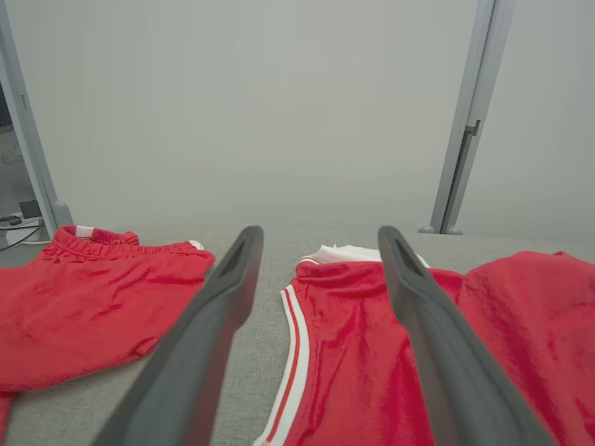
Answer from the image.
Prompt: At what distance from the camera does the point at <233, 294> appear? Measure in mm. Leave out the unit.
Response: 79

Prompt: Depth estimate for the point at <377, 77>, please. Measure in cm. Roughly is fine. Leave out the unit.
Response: 60

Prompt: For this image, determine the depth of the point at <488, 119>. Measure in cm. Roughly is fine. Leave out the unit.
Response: 60

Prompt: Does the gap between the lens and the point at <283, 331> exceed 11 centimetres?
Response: Yes

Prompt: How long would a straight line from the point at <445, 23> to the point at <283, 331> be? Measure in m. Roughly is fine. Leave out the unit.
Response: 0.63

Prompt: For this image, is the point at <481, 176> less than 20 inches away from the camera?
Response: No

